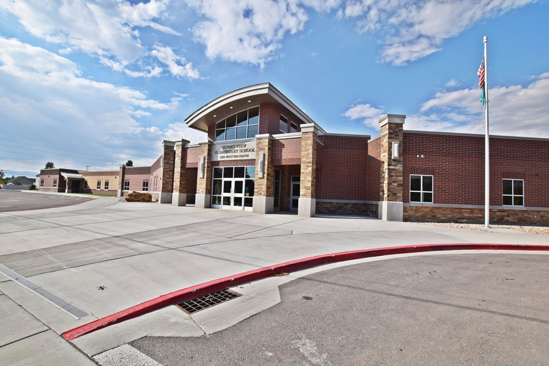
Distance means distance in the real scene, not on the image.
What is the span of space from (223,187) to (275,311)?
1747cm

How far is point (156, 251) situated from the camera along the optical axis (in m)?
6.92

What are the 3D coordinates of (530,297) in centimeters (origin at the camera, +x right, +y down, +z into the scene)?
(439, 196, 460)

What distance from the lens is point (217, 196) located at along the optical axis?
21.1 meters

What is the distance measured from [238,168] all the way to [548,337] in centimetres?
1824

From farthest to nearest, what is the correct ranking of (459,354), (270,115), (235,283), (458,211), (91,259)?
(270,115) > (458,211) > (91,259) > (235,283) > (459,354)

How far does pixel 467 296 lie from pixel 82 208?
70.9 feet

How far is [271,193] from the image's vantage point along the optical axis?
60.1 feet

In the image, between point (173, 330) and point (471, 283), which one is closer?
point (173, 330)

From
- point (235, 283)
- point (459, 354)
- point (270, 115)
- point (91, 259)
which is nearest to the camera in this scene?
point (459, 354)

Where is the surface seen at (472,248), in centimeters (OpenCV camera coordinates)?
(663, 220, 901)

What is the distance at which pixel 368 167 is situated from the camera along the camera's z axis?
18578mm

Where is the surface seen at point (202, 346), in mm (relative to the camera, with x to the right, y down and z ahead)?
(-812, 1852, 3045)

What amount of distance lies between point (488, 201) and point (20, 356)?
57.7ft

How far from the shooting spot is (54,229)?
975 cm

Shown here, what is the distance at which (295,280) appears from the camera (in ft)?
17.6

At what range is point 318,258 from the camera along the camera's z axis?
6.63 m

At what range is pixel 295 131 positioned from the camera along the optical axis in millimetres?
25328

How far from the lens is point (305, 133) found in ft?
55.5

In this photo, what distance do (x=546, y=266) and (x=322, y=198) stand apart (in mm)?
12655

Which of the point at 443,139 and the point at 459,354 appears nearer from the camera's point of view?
the point at 459,354

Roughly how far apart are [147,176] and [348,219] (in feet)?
111
